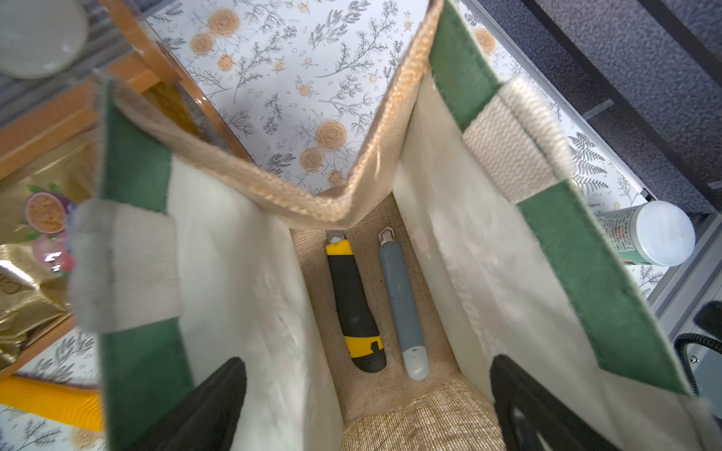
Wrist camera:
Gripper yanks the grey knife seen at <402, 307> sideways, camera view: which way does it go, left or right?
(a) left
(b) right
(a)
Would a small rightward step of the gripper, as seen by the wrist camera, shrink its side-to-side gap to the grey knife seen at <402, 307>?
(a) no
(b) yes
(b)
